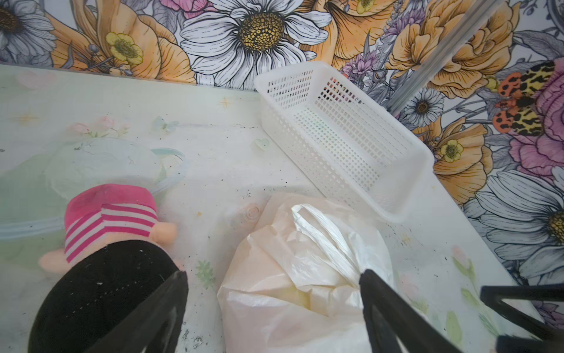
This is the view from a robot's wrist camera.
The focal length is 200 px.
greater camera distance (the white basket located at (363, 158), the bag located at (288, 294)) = the white basket
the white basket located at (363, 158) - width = 35cm
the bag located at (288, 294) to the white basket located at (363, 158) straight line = 39cm
